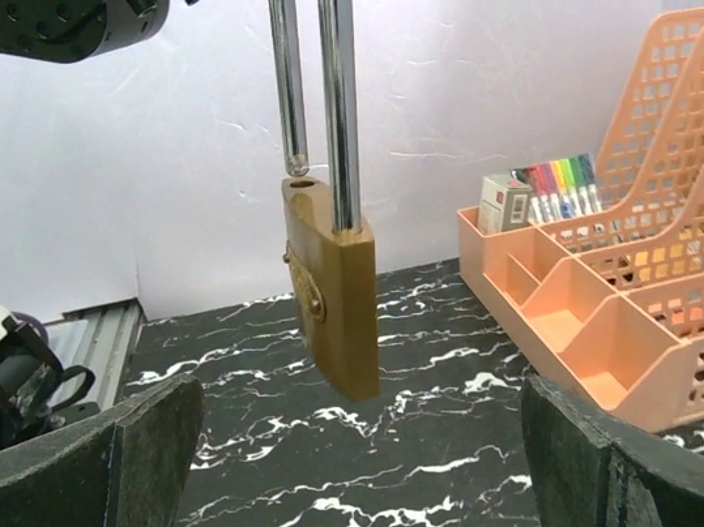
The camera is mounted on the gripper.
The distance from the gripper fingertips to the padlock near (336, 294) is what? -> approx. 0.028 meters
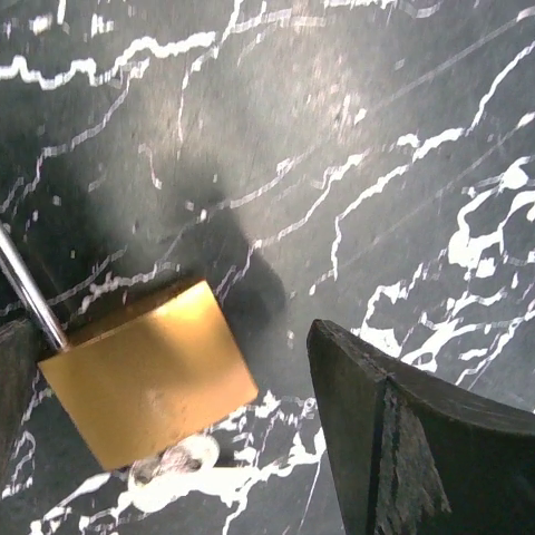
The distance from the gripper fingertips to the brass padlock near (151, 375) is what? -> approx. 0.015 meters
